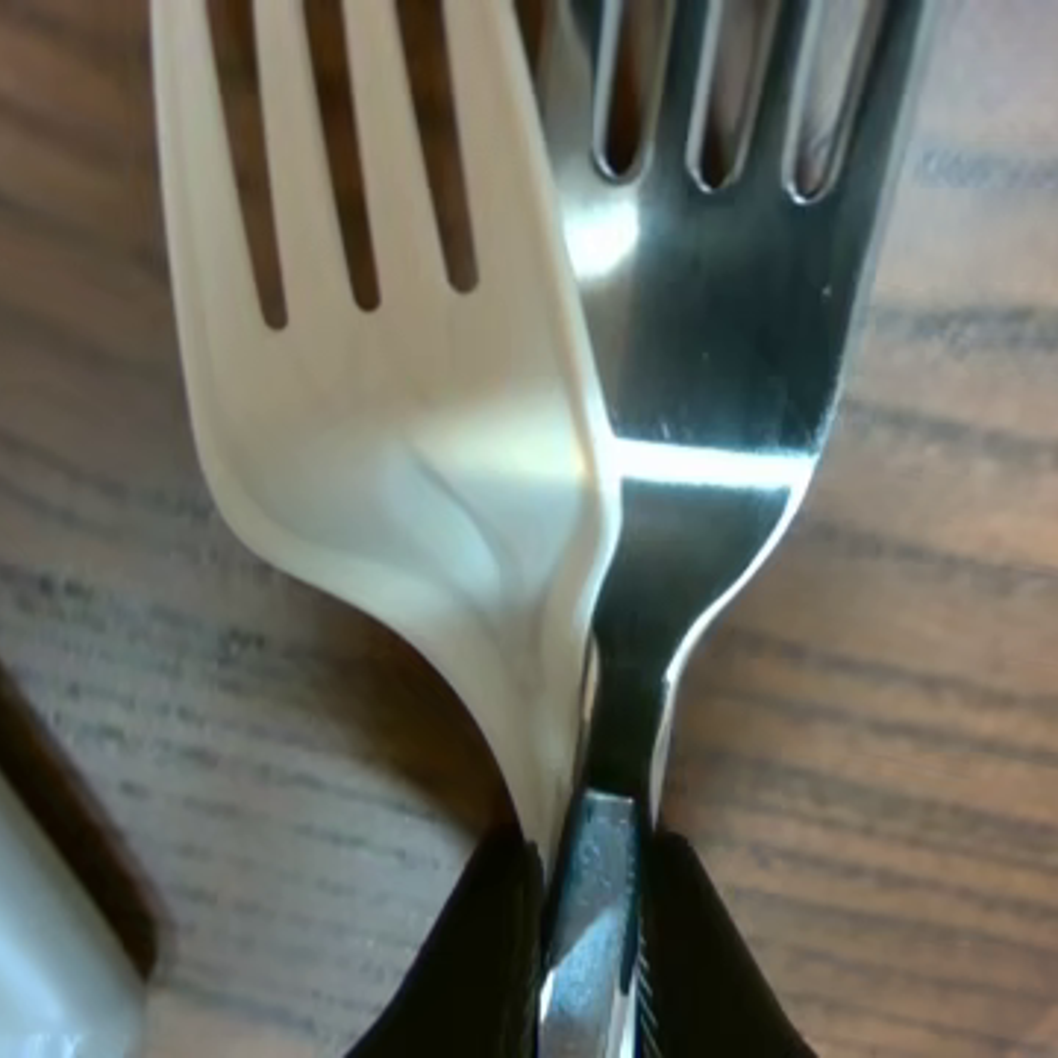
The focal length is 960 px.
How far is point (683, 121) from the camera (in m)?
0.07
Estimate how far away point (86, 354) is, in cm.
7.4
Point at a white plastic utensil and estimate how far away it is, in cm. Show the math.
Position in the image: (395, 421)
Opposite edges: (200, 450), (594, 384)
Size in pixels = √((594 − 200)² + (450 − 384)²) = 399 px
Actual size ≈ 3.2 cm
Depth = focal length × actual size ÷ size in pixels = 960 × 3.2 ÷ 399 = 7.7 cm
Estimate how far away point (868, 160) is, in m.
0.07
